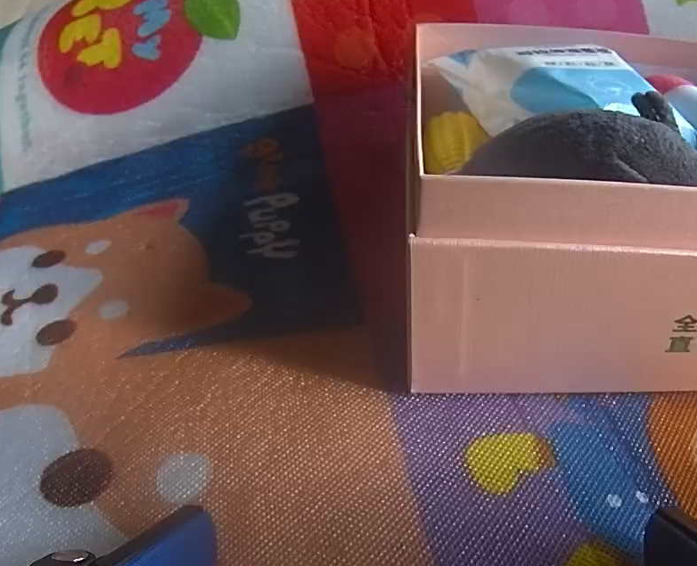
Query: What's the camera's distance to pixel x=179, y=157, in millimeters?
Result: 365
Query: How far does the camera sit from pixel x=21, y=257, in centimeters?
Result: 29
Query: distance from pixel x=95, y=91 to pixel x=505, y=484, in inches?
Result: 13
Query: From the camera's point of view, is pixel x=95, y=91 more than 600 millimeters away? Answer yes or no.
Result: no
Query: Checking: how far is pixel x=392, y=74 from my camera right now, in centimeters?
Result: 37
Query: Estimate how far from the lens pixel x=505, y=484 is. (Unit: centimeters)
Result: 16
